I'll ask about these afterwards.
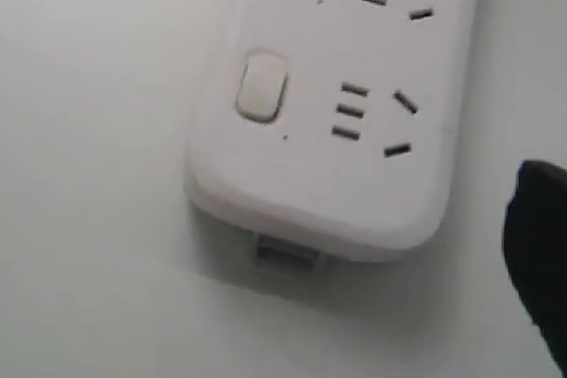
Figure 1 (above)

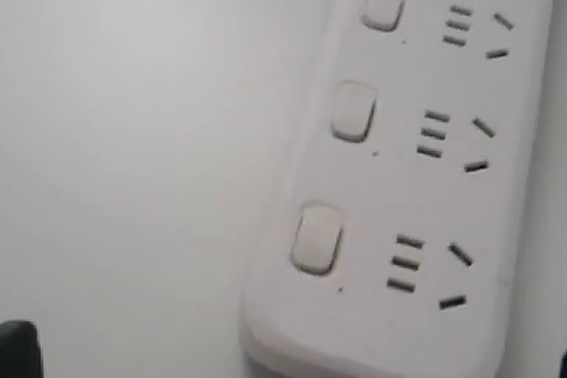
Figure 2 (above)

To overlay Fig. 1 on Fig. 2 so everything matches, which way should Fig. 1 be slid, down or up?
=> down
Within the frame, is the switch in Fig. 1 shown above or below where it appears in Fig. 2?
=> above
